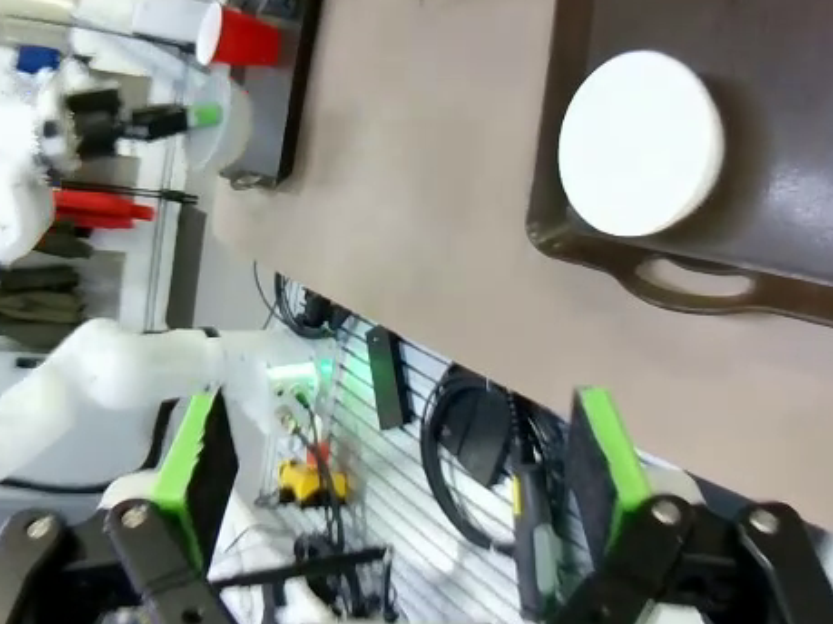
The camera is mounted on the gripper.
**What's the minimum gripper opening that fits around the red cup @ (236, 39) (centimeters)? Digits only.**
8.1

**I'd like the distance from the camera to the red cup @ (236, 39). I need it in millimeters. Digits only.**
956

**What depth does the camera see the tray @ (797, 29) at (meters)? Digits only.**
0.336

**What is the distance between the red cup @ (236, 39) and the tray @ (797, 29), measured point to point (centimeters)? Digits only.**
79.5

